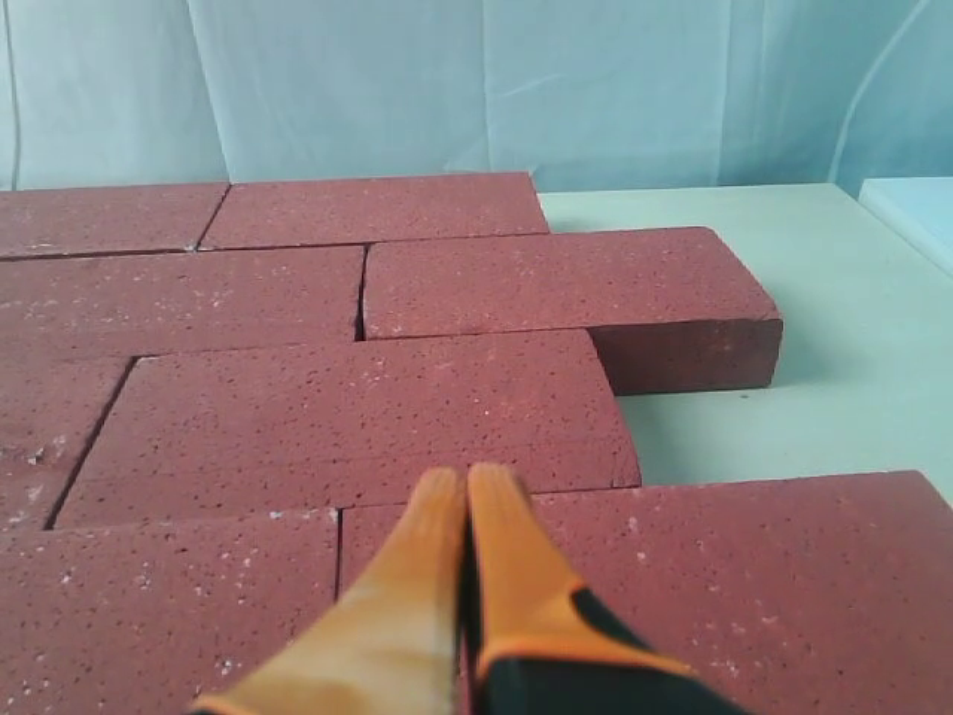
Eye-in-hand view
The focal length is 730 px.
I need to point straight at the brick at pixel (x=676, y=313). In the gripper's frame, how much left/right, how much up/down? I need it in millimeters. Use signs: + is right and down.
[117, 66]
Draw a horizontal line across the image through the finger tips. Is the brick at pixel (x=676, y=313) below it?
no
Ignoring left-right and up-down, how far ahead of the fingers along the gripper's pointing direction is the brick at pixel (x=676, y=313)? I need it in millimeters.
288
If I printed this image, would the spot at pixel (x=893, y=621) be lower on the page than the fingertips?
yes
